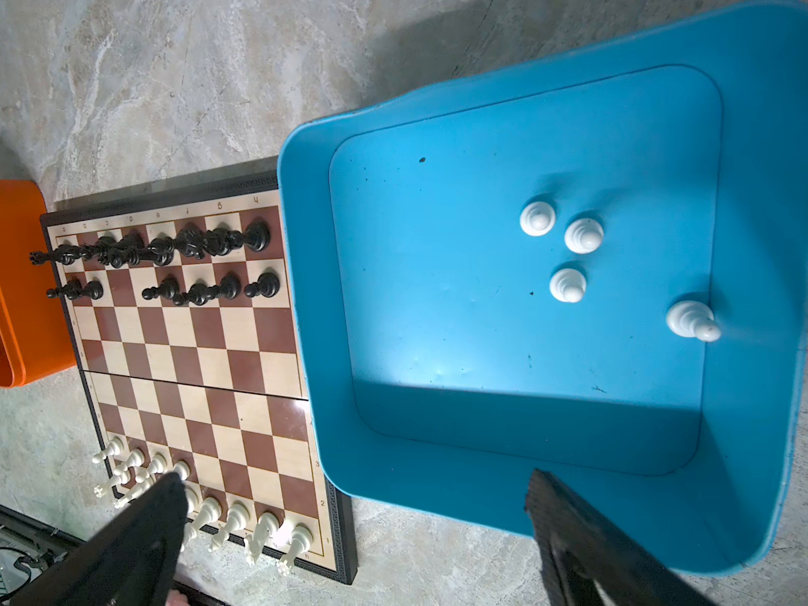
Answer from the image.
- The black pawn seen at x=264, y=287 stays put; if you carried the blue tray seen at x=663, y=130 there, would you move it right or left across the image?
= left
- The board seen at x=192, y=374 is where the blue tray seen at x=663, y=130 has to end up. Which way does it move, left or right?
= left
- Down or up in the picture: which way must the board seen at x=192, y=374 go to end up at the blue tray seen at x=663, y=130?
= up
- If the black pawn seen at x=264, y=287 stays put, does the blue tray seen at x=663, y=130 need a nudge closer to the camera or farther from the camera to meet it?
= farther
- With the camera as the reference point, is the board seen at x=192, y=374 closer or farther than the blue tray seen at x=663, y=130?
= farther
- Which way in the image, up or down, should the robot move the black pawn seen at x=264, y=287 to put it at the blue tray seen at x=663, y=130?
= up
